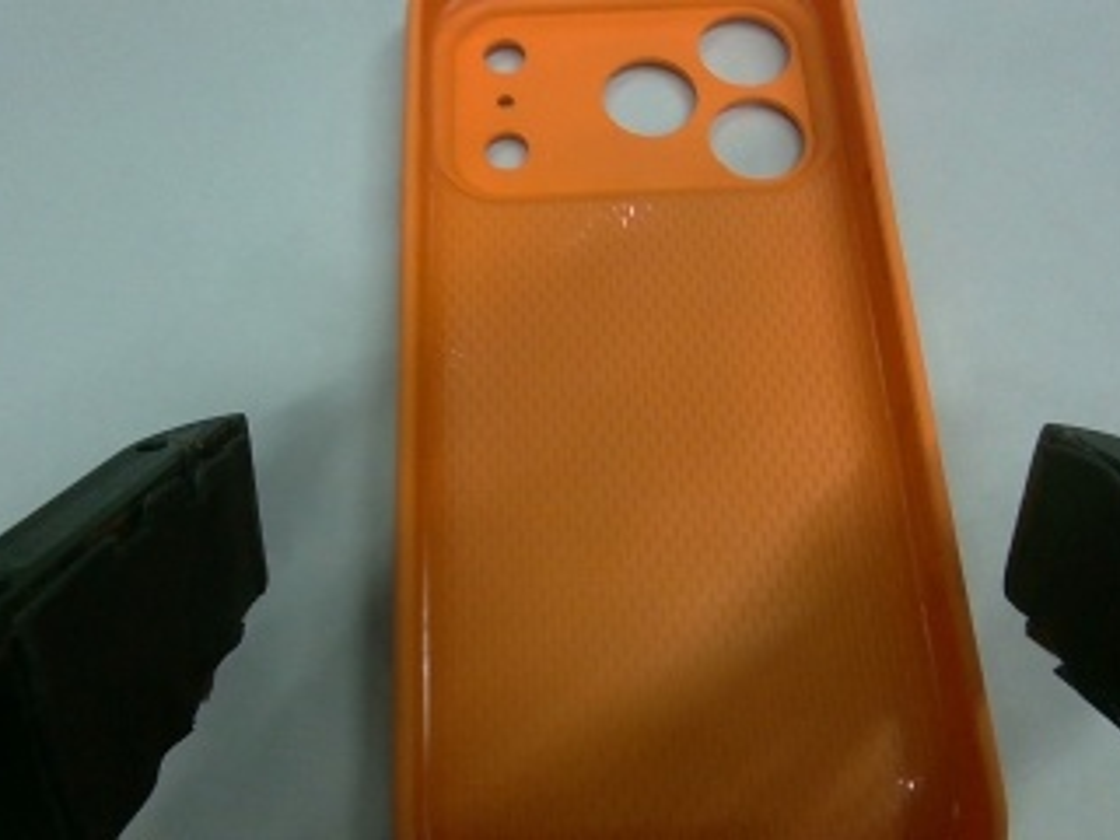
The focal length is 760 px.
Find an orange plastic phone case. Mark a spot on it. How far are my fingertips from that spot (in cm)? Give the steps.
Where the fingertips would meet: at (631, 434), depth ≈ 11.2 cm
Orange plastic phone case: at (691, 673), depth ≈ 10.6 cm
Forward = object depth - fingertip depth = 10.6 - 11.2 = -0.6 cm
Right of the fingertips ≈ 0.8 cm
Down from the fingertips ≈ 3.3 cm
Straight-line distance = √(forward² + right² + down²) = √((-0.6)² + 0.8² + 3.3²) = 3.4 cm
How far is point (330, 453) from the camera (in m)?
0.12
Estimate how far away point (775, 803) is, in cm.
10.1
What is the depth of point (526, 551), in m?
0.11
